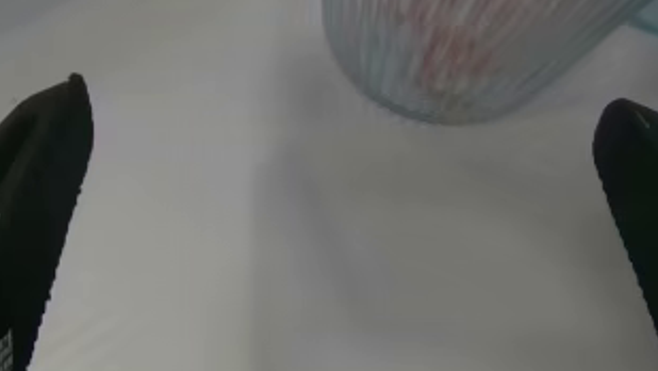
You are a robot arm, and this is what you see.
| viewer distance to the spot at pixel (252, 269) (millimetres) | 189 |
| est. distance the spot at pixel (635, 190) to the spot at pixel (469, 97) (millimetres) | 60 |
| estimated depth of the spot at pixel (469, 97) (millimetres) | 170 |
